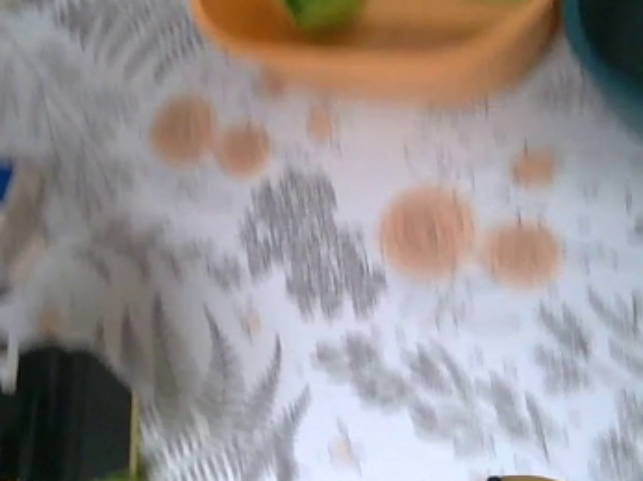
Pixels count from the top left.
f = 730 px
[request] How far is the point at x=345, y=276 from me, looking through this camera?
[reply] 0.337 m
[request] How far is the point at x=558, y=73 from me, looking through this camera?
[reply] 0.326 m
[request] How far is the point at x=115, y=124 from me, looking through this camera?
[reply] 0.406 m
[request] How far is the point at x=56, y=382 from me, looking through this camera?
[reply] 0.271 m
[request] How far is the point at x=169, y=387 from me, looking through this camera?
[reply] 0.354 m
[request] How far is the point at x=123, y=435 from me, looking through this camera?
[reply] 0.293 m
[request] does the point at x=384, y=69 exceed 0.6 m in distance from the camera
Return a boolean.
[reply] false
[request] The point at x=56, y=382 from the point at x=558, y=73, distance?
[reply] 0.248 m
